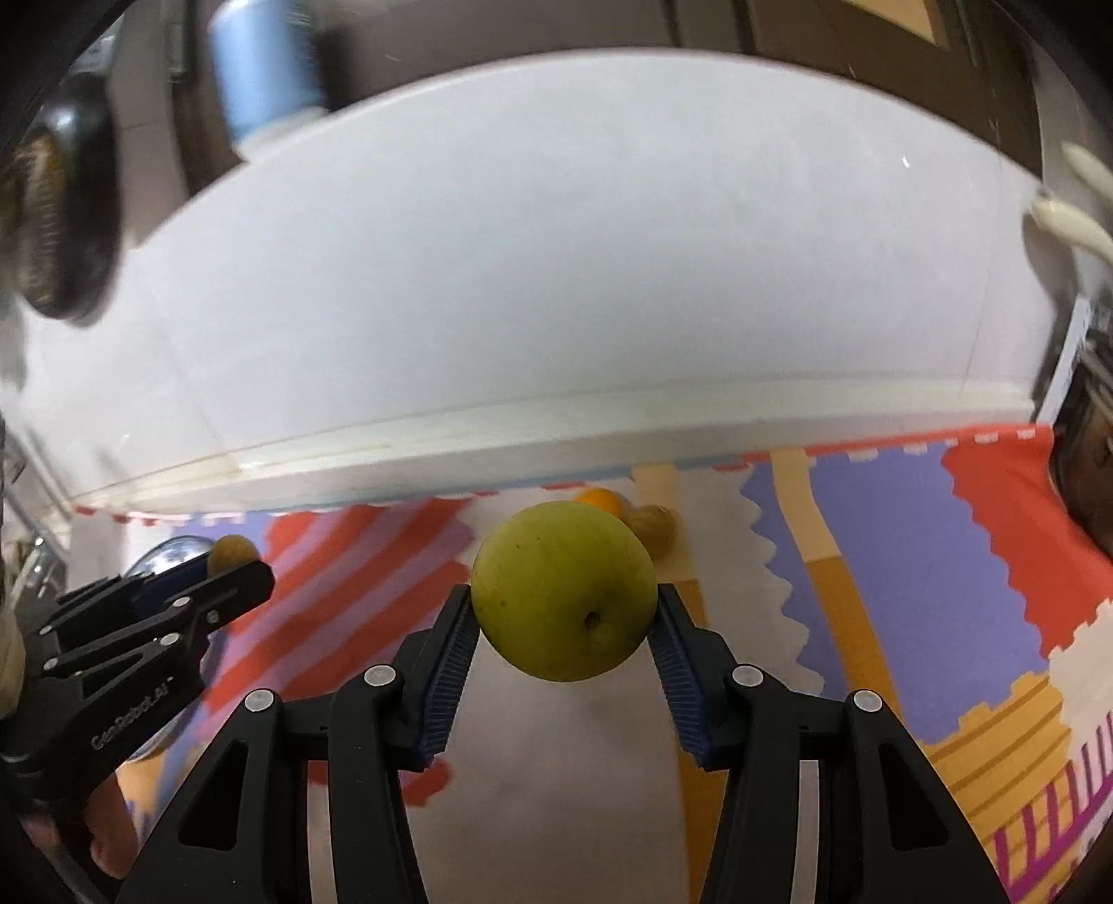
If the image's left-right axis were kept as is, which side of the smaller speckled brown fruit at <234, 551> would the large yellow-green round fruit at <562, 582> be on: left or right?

right

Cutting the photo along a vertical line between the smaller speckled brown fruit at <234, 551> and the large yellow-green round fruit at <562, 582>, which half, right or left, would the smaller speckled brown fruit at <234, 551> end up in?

left

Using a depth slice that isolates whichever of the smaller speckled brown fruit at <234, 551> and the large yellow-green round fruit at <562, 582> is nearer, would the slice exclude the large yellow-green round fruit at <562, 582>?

no

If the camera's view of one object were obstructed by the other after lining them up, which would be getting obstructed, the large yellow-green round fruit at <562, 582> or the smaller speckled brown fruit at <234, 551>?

the smaller speckled brown fruit

